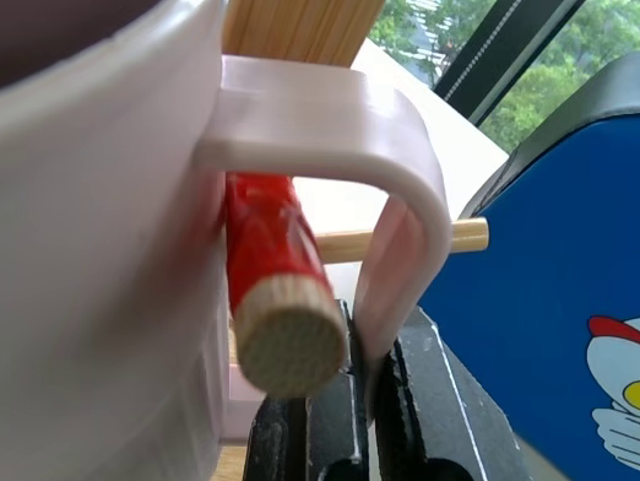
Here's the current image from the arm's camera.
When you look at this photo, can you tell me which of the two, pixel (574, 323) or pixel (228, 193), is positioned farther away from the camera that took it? pixel (574, 323)
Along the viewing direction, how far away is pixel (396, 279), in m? 0.067
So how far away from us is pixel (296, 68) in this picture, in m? 0.065
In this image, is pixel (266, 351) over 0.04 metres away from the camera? Yes
